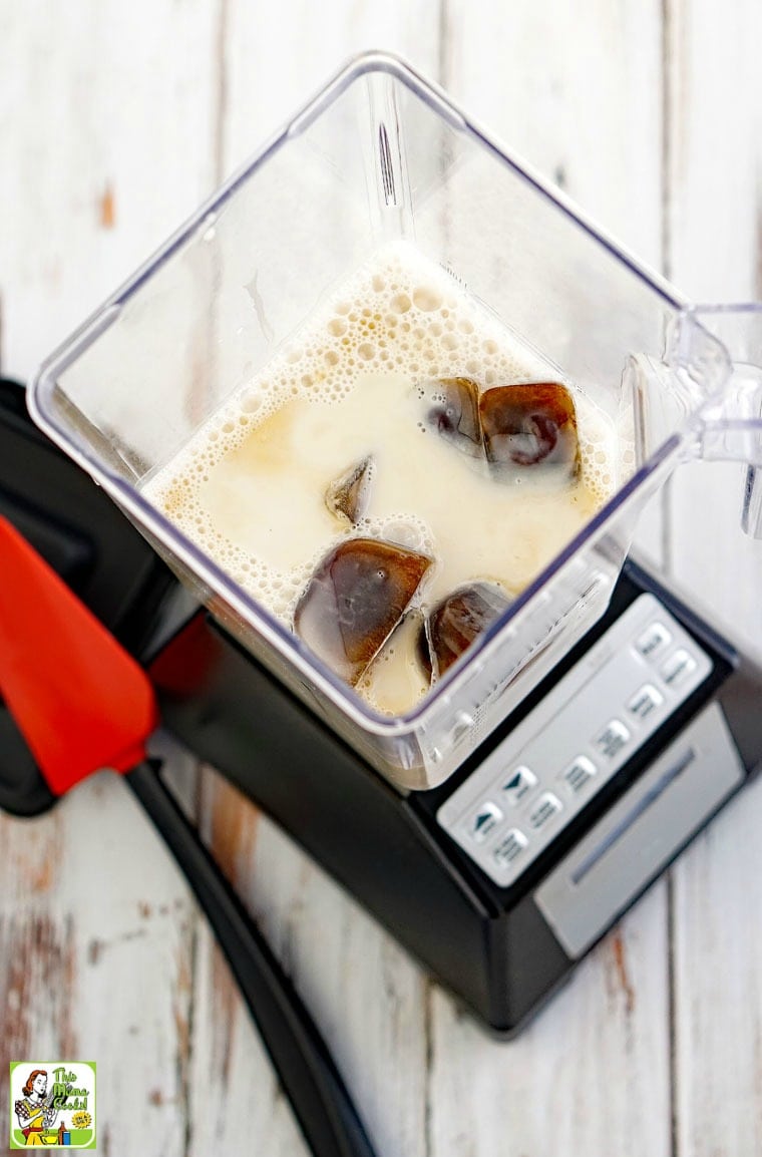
Q1. What's the distance to the blender lip at (188, 546) from the camera position? Reply in plain English.
A1. The picture puts the blender lip at (188, 546) at a depth of 58.0cm.

Q2. I need to know which is nearer the camera, the brown ice cube at (357, 602) or the blender control panel at (574, 739). Reply in plain English.
A2. Depth-wise, of the brown ice cube at (357, 602) and the blender control panel at (574, 739), the nearer is the brown ice cube.

Q3. What's the range from the camera to pixel (693, 548)? Reply in plain English.
A3. Relative to the camera, pixel (693, 548) sits at a depth of 83.8cm.

Q4. Distance of the blender control panel at (574, 739) relative to the brown ice cube at (357, 602)? Reply in plain English.
A4. A straight line from the brown ice cube at (357, 602) to the blender control panel at (574, 739) would be 15.4cm long.

Q5. What distance separates pixel (117, 612) from the camera? Reply in plain English.
A5. The distance between the lens and pixel (117, 612) is 79.8cm.

